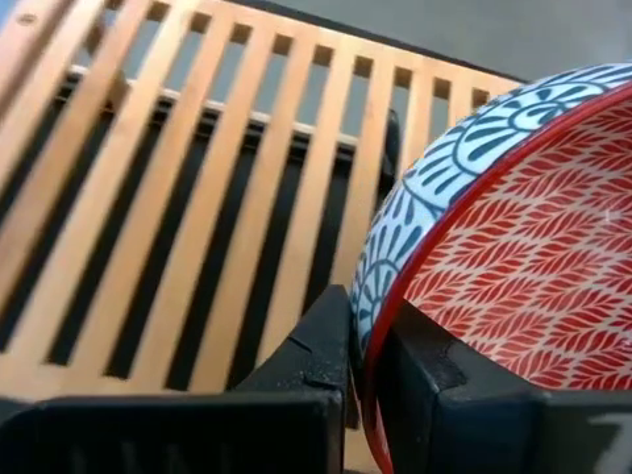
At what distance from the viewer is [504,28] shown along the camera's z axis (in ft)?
5.777

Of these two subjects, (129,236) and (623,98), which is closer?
(623,98)

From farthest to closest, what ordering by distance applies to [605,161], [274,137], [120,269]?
[274,137] → [120,269] → [605,161]

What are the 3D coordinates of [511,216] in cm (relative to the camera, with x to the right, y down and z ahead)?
(5.7, -0.6, 12.2)

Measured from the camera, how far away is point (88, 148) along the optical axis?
24.4cm

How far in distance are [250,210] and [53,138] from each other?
111 mm

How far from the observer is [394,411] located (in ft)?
0.259

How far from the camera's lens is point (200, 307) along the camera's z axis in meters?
0.220

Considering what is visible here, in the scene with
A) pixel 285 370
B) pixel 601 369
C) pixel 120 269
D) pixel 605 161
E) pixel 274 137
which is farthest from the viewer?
pixel 274 137

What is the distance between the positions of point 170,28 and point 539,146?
0.837ft

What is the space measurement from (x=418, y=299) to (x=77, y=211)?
0.587 feet

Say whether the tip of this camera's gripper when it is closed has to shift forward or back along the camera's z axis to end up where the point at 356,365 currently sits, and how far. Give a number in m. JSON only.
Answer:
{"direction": "back", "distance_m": 0.021}

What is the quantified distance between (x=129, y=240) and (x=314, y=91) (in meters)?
0.146

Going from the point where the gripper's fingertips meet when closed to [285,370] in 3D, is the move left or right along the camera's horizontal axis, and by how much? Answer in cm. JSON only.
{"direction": "left", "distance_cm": 1.8}

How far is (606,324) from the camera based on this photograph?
13.6 centimetres

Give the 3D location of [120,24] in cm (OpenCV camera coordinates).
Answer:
(-11.8, -12.8, 25.9)

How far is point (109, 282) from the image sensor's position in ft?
0.678

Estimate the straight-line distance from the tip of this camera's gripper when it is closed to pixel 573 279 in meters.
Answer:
0.072

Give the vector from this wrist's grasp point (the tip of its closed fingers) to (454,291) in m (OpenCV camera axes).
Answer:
(0.028, -0.002, 0.018)

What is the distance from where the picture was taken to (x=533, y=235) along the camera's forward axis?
12.6 cm

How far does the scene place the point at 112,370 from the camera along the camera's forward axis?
0.201 m

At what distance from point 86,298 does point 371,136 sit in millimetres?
178

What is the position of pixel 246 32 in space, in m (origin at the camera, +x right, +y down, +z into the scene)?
(-0.044, -0.132, 0.276)

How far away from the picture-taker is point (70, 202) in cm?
23.2

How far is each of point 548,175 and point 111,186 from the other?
202mm

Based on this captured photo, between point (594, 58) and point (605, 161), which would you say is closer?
point (605, 161)

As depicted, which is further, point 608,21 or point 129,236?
point 608,21
